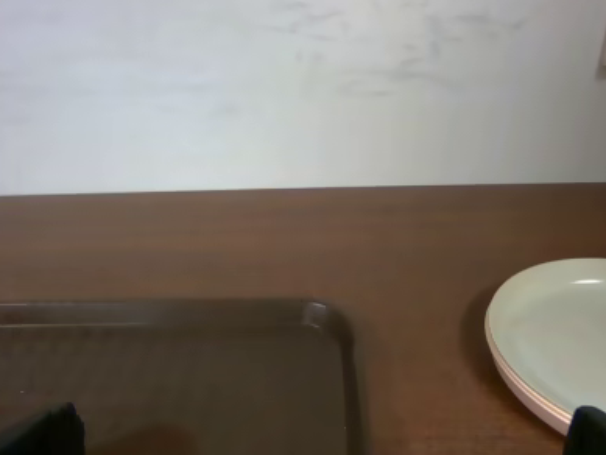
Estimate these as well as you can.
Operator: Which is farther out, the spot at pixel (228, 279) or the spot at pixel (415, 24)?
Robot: spot at pixel (415, 24)
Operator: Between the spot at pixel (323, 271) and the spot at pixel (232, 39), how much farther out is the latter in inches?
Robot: 3.7
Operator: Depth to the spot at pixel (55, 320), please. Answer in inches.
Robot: 15.7
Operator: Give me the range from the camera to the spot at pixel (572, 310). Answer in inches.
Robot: 14.7
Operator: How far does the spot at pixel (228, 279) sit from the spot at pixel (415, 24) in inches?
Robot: 13.1
